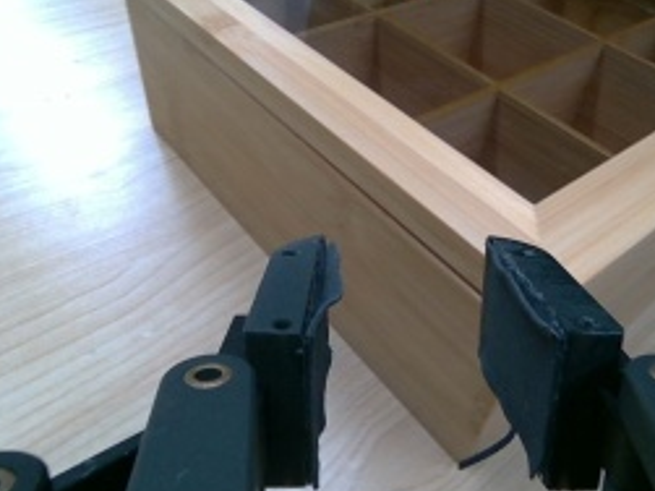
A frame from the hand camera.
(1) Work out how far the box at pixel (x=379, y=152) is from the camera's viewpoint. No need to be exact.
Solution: approx. 16 cm
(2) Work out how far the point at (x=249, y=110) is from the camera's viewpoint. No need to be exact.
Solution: approx. 20 cm
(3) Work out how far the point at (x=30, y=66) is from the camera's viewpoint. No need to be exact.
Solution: approx. 34 cm
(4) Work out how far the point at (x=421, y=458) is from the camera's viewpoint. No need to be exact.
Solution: approx. 18 cm
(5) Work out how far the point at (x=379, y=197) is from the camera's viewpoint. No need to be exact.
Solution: approx. 16 cm
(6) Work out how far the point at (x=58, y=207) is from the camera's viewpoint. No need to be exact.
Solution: approx. 26 cm
